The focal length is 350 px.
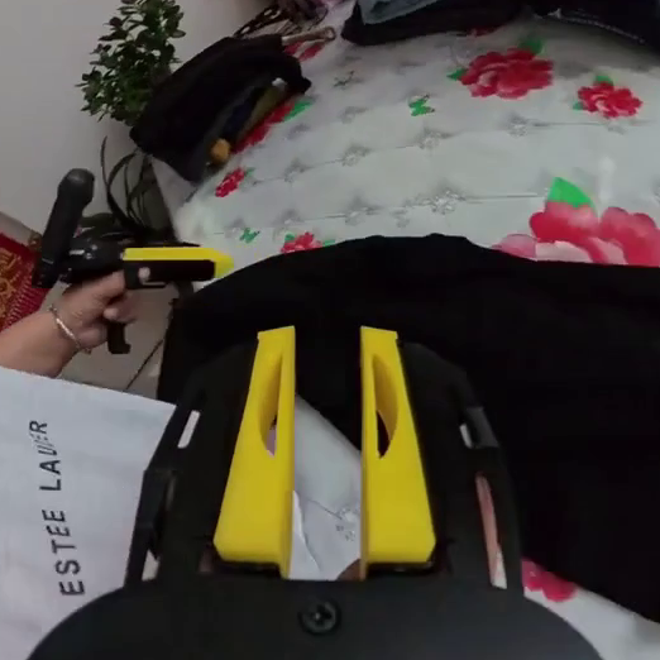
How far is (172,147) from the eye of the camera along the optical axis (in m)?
0.711

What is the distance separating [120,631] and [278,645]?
26 mm

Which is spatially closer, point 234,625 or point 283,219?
point 234,625

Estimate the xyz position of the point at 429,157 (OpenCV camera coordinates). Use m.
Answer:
(0.140, -0.240, 0.454)

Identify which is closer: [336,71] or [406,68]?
[406,68]

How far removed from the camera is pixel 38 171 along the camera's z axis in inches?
46.87

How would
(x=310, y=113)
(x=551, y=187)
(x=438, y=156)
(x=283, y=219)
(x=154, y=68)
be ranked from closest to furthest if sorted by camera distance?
(x=551, y=187) → (x=438, y=156) → (x=283, y=219) → (x=310, y=113) → (x=154, y=68)

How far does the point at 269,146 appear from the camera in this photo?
71.6cm

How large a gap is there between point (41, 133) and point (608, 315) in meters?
1.939

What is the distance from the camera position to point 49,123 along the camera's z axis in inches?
43.70

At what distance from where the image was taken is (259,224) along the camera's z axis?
23.86 inches

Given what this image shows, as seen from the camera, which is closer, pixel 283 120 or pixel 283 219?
pixel 283 219

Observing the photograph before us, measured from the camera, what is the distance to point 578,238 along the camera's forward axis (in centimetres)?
30.3

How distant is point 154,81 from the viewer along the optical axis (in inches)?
36.02

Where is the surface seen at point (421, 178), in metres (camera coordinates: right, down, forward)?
(0.124, -0.202, 0.445)

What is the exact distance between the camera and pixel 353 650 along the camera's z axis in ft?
0.127

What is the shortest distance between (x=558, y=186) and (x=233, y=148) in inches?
29.06

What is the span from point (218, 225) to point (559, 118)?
625mm

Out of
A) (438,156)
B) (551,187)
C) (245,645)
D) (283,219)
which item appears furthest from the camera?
(283,219)

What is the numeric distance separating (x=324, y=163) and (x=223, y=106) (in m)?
0.347

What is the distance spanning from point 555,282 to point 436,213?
17.1 centimetres

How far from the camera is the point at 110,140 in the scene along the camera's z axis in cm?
129.0

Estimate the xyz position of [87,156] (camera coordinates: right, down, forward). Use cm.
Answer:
(-109.4, -81.1, 128.2)
